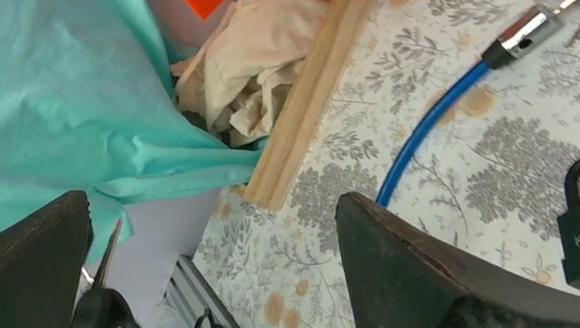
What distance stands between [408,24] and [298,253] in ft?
0.96

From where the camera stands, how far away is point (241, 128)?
70.6 centimetres

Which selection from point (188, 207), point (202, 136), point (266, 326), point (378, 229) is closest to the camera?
point (378, 229)

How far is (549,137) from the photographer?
430mm

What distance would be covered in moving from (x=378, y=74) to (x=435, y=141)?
13.2 cm

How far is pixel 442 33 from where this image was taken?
1.828 ft

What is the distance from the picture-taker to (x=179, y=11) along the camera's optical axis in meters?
0.79

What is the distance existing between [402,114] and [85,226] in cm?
46.8

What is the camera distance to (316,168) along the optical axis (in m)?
0.66

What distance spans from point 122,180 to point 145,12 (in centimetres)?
24.6

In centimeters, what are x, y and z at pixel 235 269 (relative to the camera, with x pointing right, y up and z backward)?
(-7.9, -14.8, -74.3)

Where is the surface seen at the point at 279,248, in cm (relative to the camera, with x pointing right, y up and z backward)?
(-1.6, -10.6, -67.4)

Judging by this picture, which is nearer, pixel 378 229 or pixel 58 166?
pixel 378 229

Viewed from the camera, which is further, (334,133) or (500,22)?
(334,133)

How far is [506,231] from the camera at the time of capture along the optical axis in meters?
0.43

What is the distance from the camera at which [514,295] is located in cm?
7.9

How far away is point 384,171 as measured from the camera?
0.56m

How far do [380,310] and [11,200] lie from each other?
1.786 ft

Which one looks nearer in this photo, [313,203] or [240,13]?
[313,203]

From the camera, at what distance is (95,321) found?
224 millimetres

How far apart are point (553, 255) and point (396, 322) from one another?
1.112 ft

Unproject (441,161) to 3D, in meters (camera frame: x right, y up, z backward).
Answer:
(0.137, 0.003, -0.506)

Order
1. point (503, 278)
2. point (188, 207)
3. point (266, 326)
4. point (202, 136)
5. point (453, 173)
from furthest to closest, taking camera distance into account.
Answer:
1. point (188, 207)
2. point (202, 136)
3. point (266, 326)
4. point (453, 173)
5. point (503, 278)
